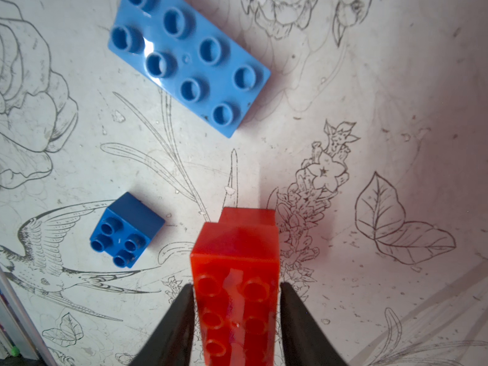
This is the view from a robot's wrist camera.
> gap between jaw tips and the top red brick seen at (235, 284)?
2.3 centimeters
